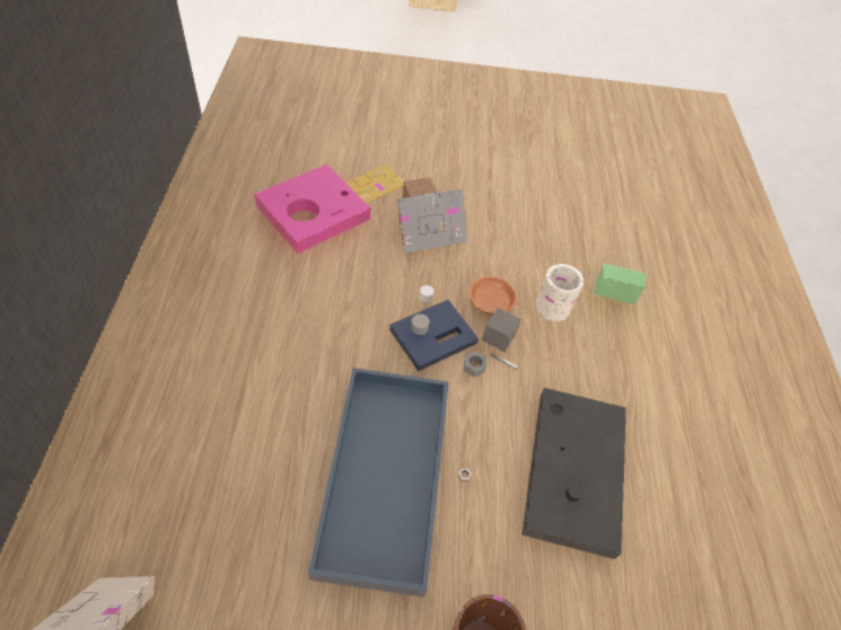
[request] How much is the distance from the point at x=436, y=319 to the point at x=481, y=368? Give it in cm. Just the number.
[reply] 9
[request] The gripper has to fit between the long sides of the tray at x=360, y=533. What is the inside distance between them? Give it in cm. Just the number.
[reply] 10
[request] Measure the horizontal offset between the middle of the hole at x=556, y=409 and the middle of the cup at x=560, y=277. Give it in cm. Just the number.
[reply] 17
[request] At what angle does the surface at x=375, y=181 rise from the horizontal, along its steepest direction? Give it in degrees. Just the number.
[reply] 0
